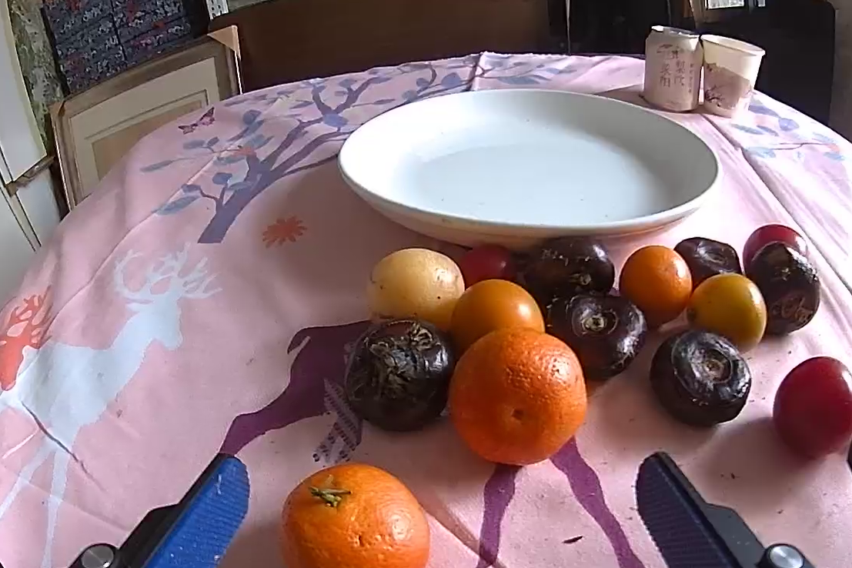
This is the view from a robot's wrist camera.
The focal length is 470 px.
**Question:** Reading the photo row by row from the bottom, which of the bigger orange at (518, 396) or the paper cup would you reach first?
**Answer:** the bigger orange

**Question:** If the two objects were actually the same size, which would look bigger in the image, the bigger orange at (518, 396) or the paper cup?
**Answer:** the bigger orange

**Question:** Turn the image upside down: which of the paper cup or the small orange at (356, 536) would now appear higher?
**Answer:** the small orange

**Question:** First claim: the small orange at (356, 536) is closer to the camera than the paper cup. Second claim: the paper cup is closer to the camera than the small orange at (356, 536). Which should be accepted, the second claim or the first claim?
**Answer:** the first claim

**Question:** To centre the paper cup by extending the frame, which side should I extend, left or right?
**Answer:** right

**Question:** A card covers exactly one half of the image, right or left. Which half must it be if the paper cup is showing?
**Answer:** left

